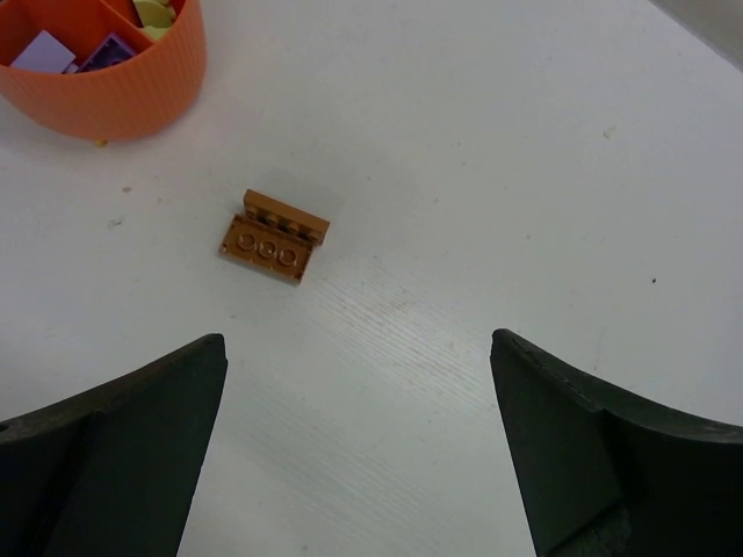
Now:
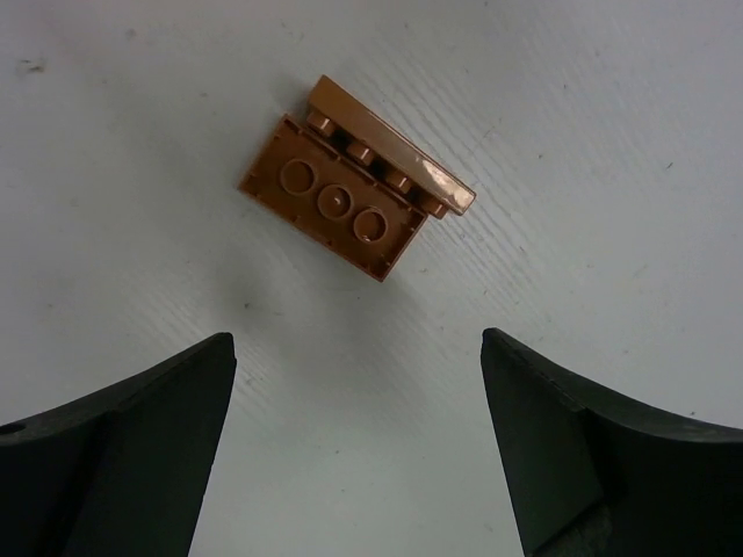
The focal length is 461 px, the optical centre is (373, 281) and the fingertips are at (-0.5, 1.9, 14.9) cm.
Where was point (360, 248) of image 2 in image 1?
[285, 268]
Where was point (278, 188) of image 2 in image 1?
[237, 248]
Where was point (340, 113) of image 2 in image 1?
[258, 201]
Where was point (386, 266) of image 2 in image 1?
[300, 273]
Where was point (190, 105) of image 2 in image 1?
[190, 223]
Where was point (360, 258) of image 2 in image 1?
[286, 272]
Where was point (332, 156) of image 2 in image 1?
[261, 228]
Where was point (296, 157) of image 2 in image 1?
[243, 232]
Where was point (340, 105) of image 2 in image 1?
[257, 198]
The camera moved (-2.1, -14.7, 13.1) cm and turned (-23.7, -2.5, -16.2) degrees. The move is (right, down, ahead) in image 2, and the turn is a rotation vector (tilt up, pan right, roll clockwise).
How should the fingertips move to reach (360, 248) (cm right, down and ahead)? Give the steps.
In image 1: (285, 268)
Lens distortion: small
Without the rotation = (285, 268) rotated by (23.7, 2.5, 16.2) degrees = (334, 41)
Disparity in y = 41 - 248 = -207 px
Pixels from centre = 41 - 281 = -240 px
Depth = (focal length * move down - pixels from centre * move ahead) / disparity = (461 * (-14.7) - (-240) * 13.1) / (-207) = (-6776.7 - (-3144)) / (-207) = -3632.7 / (-207) = 17.5 cm
Right of the camera = (x - centre x) * depth / focal length = (360 - 373) * 17.5 / 461 = -0.5 cm
Down from the camera = (y - centre y) * depth / focal length = (248 - 281) * 17.5 / 461 = -1.3 cm
From the fingertips = (right, down, depth) - fingertips = (-0.5, -1.3, 17.5) - (-0.5, 1.9, 14.9) = (0.0, -3.2, 2.6) cm
If I closed now, would that point be between the fingertips? no
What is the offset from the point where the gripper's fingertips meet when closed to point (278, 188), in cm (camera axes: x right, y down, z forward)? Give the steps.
In image 1: (237, 248)
Lens distortion: small
Without the rotation = (237, 248) rotated by (23.7, 2.5, 16.2) degrees = (287, 1)
Disparity in y = 1 - 188 = -187 px
Pixels from centre = 1 - 281 = -280 px
Depth = (focal length * move down - pixels from centre * move ahead) / disparity = (461 * (-14.7) - (-280) * 13.1) / (-187) = (-6776.7 - (-3668)) / (-187) = -3108.7 / (-187) = 16.6 cm
Right of the camera = (x - centre x) * depth / focal length = (278 - 373) * 16.6 / 461 = -3.4 cm
Down from the camera = (y - centre y) * depth / focal length = (188 - 281) * 16.6 / 461 = -3.3 cm
From the fingertips = (right, down, depth) - fingertips = (-3.4, -3.3, 16.6) - (-0.5, 1.9, 14.9) = (-2.9, -5.2, 1.7) cm
If I closed now, would that point be between the fingertips? no
